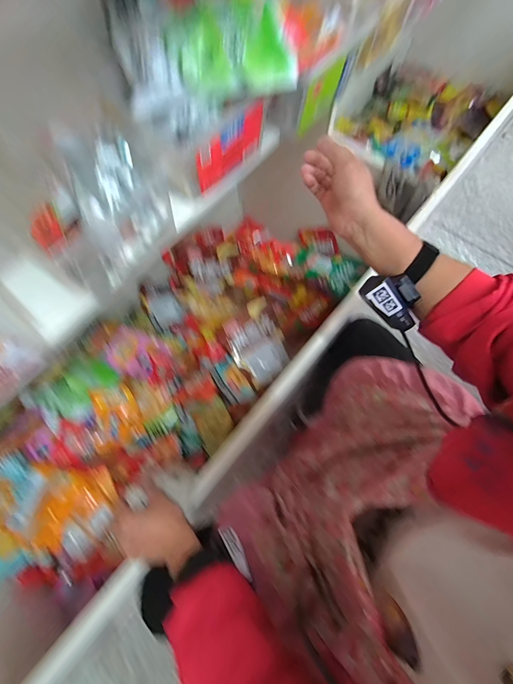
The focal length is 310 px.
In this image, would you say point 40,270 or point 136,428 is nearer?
point 40,270

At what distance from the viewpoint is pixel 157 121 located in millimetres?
431

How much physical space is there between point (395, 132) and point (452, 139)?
9.28 inches

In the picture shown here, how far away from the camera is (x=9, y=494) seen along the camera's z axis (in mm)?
701

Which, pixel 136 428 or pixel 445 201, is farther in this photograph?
pixel 445 201

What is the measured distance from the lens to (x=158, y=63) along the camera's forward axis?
0.389 m

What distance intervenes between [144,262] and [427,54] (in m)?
1.728

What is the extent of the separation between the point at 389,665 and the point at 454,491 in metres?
0.119

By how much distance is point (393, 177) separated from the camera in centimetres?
68.3

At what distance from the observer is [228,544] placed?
0.418 m

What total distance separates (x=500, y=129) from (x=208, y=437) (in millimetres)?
2096

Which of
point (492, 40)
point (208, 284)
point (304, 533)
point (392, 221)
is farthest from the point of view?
point (492, 40)

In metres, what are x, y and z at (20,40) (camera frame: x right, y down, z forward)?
(-0.360, -0.459, 0.477)

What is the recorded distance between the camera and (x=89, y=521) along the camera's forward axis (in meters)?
0.692

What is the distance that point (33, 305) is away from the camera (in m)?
0.468

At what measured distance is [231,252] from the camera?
945mm

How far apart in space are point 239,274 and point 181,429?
1.622 ft

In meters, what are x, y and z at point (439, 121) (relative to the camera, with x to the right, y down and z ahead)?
(0.802, -0.965, 1.370)

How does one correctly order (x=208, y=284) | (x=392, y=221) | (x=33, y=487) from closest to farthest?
(x=392, y=221) < (x=33, y=487) < (x=208, y=284)

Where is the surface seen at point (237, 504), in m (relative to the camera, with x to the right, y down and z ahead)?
(-0.037, 0.310, 0.596)

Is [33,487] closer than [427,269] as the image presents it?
No

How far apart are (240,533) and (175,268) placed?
79.2cm

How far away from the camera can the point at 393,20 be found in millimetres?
573
